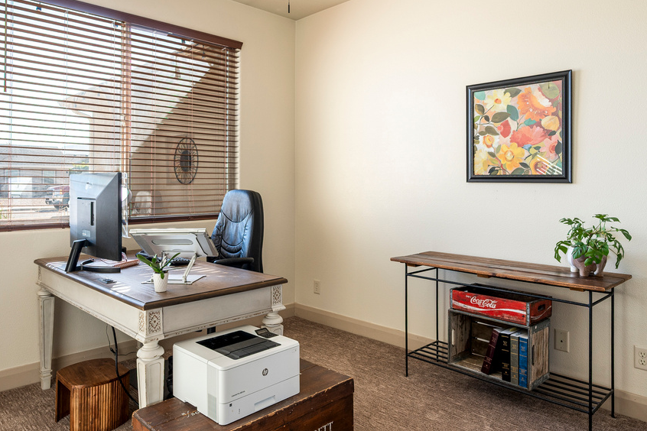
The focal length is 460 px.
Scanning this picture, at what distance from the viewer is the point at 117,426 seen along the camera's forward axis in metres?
2.39

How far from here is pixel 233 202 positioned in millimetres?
3407

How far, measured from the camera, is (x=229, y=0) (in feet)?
12.7

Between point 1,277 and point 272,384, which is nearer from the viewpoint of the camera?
point 272,384

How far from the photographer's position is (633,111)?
2.53 m

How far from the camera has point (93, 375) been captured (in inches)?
93.8

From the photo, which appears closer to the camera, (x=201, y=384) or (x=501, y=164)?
(x=201, y=384)

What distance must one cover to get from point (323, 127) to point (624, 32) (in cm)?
232

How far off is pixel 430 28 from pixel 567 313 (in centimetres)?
212

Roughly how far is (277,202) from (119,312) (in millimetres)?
2418

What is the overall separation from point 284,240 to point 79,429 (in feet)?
7.86

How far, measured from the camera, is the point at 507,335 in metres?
2.62

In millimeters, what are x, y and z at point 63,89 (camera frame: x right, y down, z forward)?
(-1716, -829, 3001)

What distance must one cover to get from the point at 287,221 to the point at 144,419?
279cm

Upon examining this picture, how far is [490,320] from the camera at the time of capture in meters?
2.74

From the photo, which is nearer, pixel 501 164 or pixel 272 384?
pixel 272 384

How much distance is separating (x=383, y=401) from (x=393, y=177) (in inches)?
65.9

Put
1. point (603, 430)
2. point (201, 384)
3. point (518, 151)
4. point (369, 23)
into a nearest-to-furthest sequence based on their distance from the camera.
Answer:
point (201, 384)
point (603, 430)
point (518, 151)
point (369, 23)

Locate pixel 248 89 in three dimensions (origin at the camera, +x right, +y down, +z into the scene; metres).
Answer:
(-0.66, -1.10, 4.05)

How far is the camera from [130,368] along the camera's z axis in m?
2.81

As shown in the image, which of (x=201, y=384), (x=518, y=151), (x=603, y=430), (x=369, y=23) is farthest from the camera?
(x=369, y=23)

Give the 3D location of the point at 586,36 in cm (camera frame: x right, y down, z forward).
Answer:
(149, -101, 267)

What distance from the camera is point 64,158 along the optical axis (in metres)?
3.03
